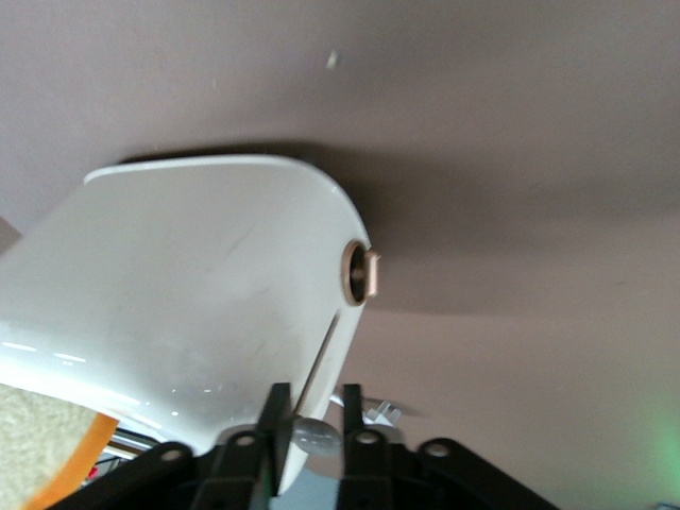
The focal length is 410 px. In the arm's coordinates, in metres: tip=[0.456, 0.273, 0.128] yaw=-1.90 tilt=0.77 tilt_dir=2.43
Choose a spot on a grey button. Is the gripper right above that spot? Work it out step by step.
Grey button: pixel (316, 436)
Where the gripper would land: (404, 183)
Offset right in the image ≈ -0.001 m
Offset up in the image ≈ -0.028 m
Image right, in the arm's axes = (cos(yaw), sin(yaw)) = (cos(-1.90), sin(-1.90)) = (-0.323, -0.946)
Image up, in the arm's axes = (-sin(yaw), cos(yaw)) = (0.946, -0.323)
Move = offset right × image right + offset up × image up = -0.001 × (-0.323, -0.946) + (-0.028) × (0.946, -0.323) = (-0.026, 0.010) m
New position = tip + move = (0.456, 0.273) + (-0.026, 0.010) = (0.430, 0.283) m
Length of the move = √((-0.026)² + 0.010²) = 0.028 m
Lined up (within 0.02 m)? 0.028 ≥ 0.02, so no
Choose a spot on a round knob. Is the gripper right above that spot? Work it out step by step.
Round knob: pixel (361, 273)
Where the gripper would land: (404, 183)
Offset right in the image ≈ -0.013 m
Offset up in the image ≈ -0.037 m
Image right, in the arm's axes = (cos(yaw), sin(yaw)) = (cos(-1.90), sin(-1.90)) = (-0.323, -0.946)
Image up, in the arm's axes = (-sin(yaw), cos(yaw)) = (0.946, -0.323)
Move = offset right × image right + offset up × image up = -0.013 × (-0.323, -0.946) + (-0.037) × (0.946, -0.323) = (-0.031, 0.024) m
New position = tip + move = (0.456, 0.273) + (-0.031, 0.024) = (0.425, 0.297) m
Length of the move = √((-0.031)² + 0.024²) = 0.039 m
Lined up (within 0.02 m)? 0.039 ≥ 0.02, so no
